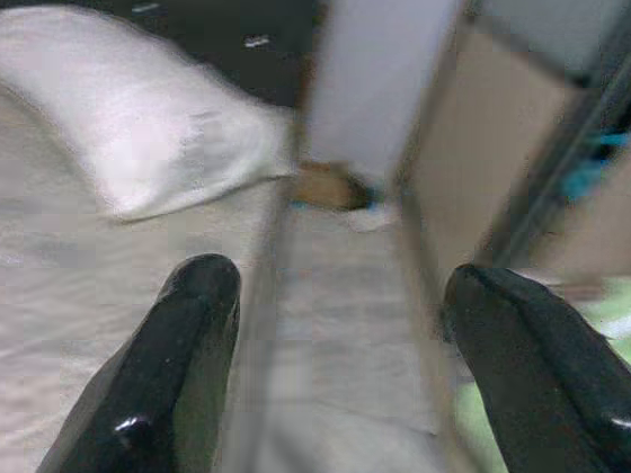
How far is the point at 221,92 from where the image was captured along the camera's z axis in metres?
0.89

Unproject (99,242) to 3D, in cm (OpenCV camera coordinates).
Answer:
(-31.4, 0.9, 66.8)

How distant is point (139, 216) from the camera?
2.359ft

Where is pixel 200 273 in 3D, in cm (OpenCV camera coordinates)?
(-2.2, 0.7, 9.0)

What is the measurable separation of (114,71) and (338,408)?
819mm

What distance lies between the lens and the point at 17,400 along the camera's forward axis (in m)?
0.46

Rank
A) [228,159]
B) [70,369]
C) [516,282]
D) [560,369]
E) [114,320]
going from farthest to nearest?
1. [228,159]
2. [114,320]
3. [70,369]
4. [516,282]
5. [560,369]

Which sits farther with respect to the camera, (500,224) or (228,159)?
(500,224)

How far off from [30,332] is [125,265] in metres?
0.15

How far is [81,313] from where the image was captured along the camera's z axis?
1.831 ft

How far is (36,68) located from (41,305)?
53.3 cm

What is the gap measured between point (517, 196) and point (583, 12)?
0.37 metres

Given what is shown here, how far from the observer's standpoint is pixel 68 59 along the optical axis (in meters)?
0.85

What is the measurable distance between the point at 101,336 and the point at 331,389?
2.109 feet

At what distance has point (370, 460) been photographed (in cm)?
94.0

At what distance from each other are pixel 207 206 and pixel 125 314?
0.29 meters

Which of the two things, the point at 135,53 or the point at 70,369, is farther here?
the point at 135,53

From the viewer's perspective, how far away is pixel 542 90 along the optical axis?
3.199 feet

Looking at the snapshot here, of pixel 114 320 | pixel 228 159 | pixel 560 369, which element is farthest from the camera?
pixel 228 159

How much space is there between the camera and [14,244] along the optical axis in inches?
24.67

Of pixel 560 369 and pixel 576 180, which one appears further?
pixel 576 180

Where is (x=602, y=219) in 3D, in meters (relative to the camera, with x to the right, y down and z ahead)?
(0.602, -0.036, 0.962)

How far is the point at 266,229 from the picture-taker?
2.687 ft
